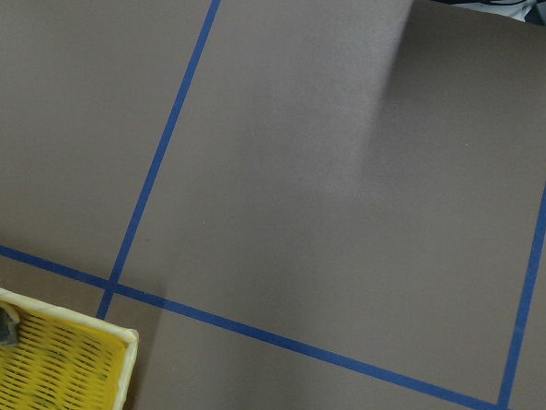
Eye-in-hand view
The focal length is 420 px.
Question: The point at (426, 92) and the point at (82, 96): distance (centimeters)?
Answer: About 38.4 cm

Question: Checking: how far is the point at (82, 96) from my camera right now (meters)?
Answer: About 0.481 m

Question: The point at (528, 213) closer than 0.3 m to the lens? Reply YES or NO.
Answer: NO

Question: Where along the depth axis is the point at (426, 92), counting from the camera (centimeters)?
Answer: About 46.0 cm

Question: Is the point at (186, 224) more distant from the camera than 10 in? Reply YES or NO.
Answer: YES

